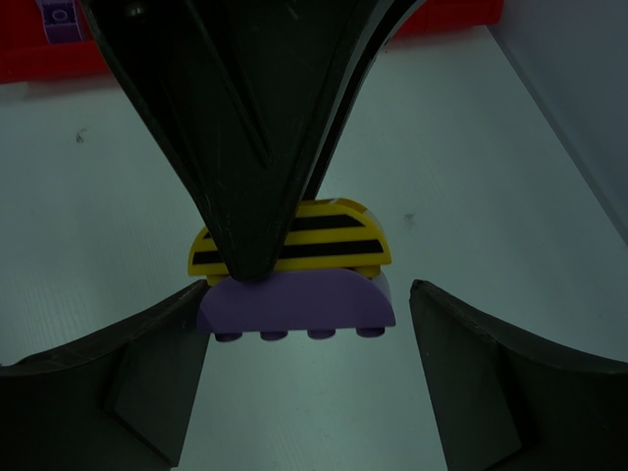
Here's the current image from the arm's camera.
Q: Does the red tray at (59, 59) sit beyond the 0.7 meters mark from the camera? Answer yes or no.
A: no
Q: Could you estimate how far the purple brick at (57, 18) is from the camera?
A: approximately 0.390 meters
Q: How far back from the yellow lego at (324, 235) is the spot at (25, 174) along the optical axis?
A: approximately 0.256 meters
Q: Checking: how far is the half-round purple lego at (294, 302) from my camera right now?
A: approximately 0.118 meters
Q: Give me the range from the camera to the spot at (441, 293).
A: approximately 0.123 meters
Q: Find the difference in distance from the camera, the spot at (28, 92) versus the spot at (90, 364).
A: approximately 0.326 meters
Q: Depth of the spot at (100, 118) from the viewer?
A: approximately 0.403 meters
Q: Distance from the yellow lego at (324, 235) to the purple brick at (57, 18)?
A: approximately 0.441 meters
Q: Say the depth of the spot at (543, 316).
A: approximately 0.416 meters
